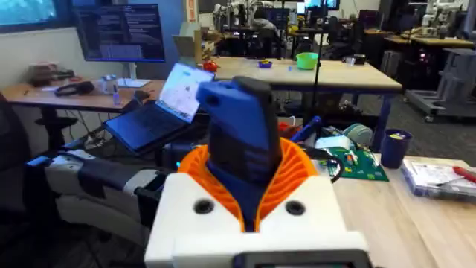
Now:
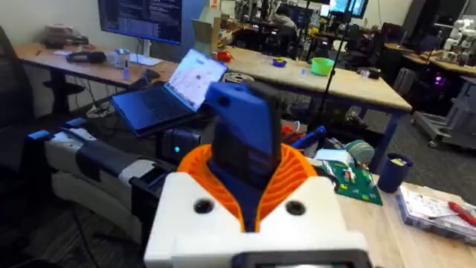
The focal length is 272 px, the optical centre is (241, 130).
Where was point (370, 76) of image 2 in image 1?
[355, 62]
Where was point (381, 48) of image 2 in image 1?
[362, 34]
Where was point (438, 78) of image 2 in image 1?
[422, 54]
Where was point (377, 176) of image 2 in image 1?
[379, 155]
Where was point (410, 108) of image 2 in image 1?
[400, 86]
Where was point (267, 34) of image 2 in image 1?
[248, 39]
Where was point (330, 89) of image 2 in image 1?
[319, 81]
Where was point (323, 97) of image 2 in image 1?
[314, 90]
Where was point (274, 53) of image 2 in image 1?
[259, 56]
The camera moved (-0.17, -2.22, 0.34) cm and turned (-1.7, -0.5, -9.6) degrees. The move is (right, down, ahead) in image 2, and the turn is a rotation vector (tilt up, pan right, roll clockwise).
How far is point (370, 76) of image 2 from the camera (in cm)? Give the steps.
Same point in image 1: (355, 62)
Lens distortion: small
Corrected for the turn = (355, 62) rotated by (1.7, 0.5, 9.6) degrees = (369, 74)
Disparity in y = 74 - 76 = -2 px, too small to triangulate
Depth by eye ≈ 276.4 cm
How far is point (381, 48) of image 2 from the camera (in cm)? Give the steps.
Same point in image 1: (362, 34)
Lens distortion: small
Corrected for the turn = (362, 34) rotated by (1.7, 0.5, 9.6) degrees = (381, 47)
Disparity in y = 47 - 48 = -1 px, too small to triangulate
Depth by eye ≈ 608.9 cm
